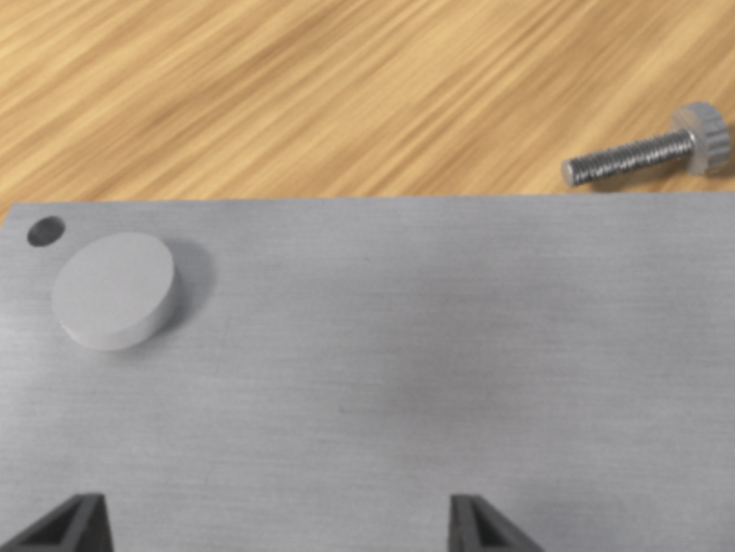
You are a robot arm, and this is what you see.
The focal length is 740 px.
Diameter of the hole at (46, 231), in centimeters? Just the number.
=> 1.1
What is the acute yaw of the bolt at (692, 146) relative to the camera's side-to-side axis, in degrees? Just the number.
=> 14
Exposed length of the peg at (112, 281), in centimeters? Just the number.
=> 0.7
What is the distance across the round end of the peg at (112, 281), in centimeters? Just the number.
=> 3.0
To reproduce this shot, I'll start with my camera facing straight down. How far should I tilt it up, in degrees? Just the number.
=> 36
